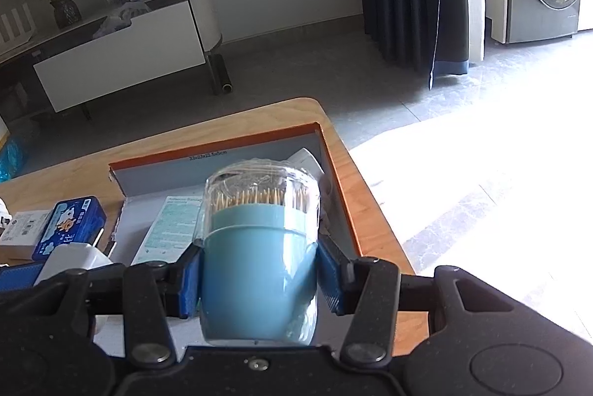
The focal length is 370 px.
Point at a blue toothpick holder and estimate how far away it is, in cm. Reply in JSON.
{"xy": [259, 276], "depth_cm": 11.0}
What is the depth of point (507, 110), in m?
0.998
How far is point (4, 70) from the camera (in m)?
1.262
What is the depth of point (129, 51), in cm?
115.6
